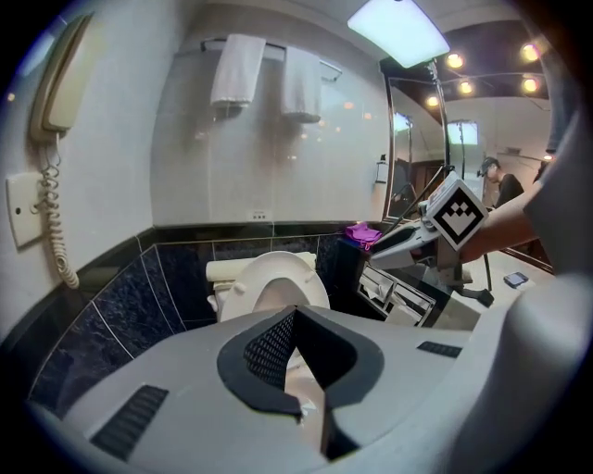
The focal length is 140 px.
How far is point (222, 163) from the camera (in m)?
0.427
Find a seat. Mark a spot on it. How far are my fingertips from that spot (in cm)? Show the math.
Where the fingertips would meet: pixel (303, 299), depth: about 11.0 cm
Seat: pixel (279, 266), depth: about 40.5 cm
Ahead = object depth - fingertip depth = 40.5 - 11.0 = 29.5 cm
Right of the fingertips: about -5.1 cm
Down from the fingertips: about 3.9 cm
Distance = sqrt(ahead^2 + right^2 + down^2) = sqrt(29.5^2 + (-5.1)^2 + 3.9^2) = 30.2 cm
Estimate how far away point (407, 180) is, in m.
0.779
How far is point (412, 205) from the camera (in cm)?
48.3
